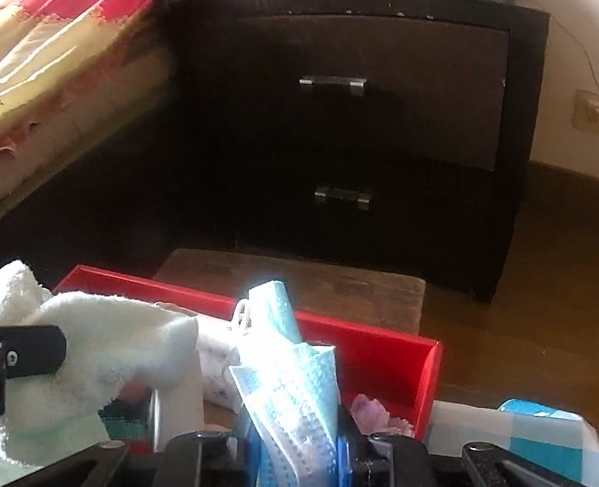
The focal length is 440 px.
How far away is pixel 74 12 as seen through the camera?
569 mm

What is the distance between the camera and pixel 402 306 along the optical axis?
38.4 centimetres

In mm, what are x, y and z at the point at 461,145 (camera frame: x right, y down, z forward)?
(214, -136, 560)

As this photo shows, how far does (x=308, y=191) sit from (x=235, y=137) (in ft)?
0.482

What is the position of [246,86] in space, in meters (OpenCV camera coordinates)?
(-0.078, -0.238, 0.642)

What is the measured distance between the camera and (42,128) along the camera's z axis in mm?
470

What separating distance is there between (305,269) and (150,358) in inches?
10.65

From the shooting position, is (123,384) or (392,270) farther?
(392,270)

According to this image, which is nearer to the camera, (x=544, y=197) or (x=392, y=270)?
(x=392, y=270)

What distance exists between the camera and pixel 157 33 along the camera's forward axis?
2.041 feet

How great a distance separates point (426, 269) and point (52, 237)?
562 millimetres

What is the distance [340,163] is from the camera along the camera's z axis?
663 mm

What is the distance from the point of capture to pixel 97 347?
0.540 feet

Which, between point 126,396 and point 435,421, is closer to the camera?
point 126,396

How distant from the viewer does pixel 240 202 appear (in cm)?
78.6

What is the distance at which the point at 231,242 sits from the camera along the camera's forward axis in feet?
2.820

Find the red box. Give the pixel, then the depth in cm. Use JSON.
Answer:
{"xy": [384, 356], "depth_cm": 25.4}
